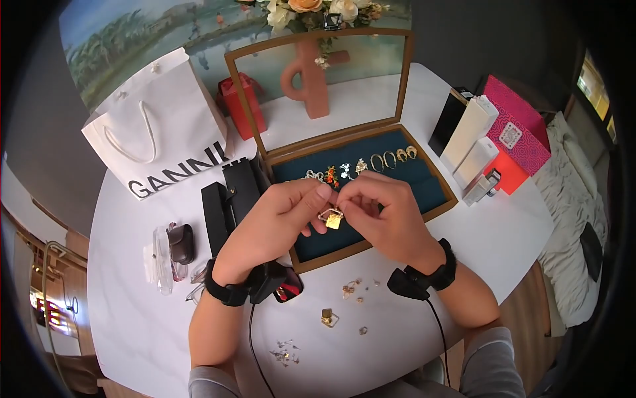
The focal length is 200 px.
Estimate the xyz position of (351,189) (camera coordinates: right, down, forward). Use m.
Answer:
(0.043, -0.007, 0.223)

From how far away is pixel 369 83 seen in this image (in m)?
0.56

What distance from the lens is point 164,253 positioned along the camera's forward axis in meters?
0.37

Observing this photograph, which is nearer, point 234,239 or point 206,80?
point 234,239

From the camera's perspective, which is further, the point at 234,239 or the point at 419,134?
the point at 419,134

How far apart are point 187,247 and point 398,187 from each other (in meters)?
0.39

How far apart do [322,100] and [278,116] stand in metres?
0.14

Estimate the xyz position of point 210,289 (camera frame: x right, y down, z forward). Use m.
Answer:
(-0.115, 0.104, 0.191)

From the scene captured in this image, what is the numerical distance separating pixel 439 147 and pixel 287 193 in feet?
1.39

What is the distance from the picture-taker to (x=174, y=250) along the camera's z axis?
340 millimetres

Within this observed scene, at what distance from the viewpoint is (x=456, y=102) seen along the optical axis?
12.22 inches

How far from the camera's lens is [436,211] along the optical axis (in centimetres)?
36.6

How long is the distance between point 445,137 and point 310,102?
1.150ft

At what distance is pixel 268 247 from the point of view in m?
0.19

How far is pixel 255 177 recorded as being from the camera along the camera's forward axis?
0.42 m

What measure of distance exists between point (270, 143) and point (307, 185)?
1.044ft

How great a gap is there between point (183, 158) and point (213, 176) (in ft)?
0.30

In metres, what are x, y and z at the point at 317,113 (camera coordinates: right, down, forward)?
(0.013, -0.227, 0.531)

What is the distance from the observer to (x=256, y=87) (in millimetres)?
468

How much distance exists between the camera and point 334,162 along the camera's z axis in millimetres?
425
